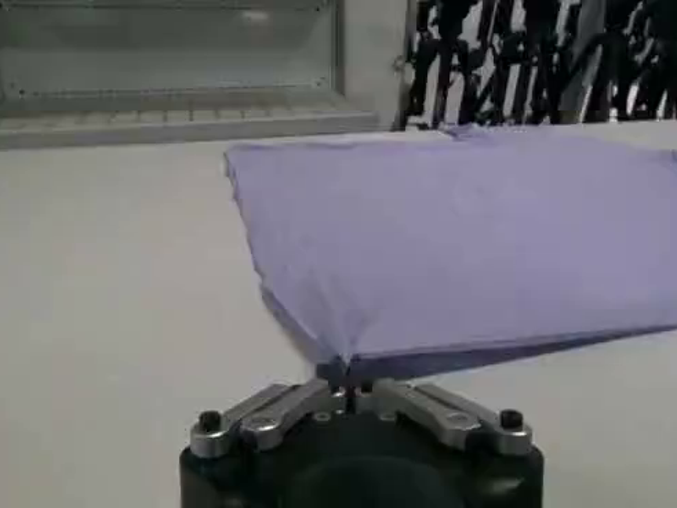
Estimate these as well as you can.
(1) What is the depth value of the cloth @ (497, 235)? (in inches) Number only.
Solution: 15.2
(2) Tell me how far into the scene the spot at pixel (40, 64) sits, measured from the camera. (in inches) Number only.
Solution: 44.3
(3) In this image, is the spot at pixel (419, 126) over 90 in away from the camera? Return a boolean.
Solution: false
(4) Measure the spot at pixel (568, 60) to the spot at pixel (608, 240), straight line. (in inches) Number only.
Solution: 52.8
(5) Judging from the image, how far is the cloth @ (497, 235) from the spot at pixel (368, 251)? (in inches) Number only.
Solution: 4.6
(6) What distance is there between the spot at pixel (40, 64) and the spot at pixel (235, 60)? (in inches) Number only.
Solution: 19.4
